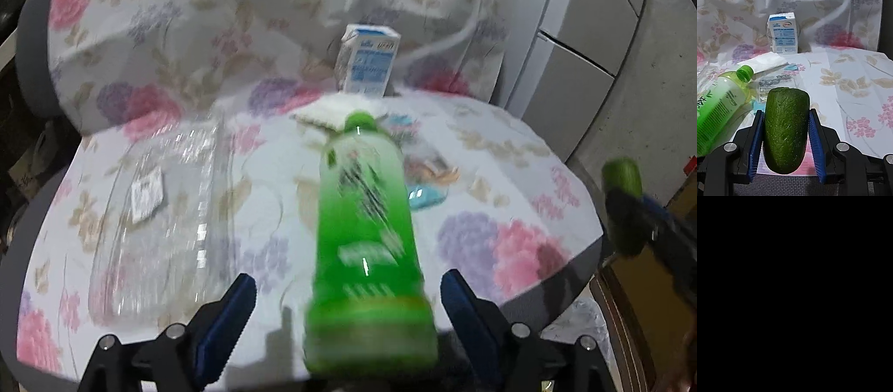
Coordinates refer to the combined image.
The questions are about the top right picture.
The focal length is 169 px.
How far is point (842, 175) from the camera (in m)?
0.062
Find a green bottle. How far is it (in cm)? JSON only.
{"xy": [712, 105], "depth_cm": 22.6}
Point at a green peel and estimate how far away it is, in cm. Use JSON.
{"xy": [785, 128], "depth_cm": 10.2}
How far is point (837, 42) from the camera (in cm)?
45.1
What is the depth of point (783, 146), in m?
0.099
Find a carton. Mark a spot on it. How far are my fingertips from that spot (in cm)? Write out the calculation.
Where the fingertips would meet: at (786, 119), depth ≈ 12.9 cm
Carton: at (784, 33), depth ≈ 41.9 cm
Ahead = object depth - fingertip depth = 41.9 - 12.9 = 29.0 cm
Right of the fingertips ≈ -0.4 cm
Down from the fingertips ≈ -13.8 cm
Straight-line distance = sqrt(ahead^2 + right^2 + down^2) = sqrt(29.0^2 + (-0.4)^2 + (-13.8)^2) = 32.1 cm
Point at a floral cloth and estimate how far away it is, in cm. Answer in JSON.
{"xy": [862, 84], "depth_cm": 29.5}
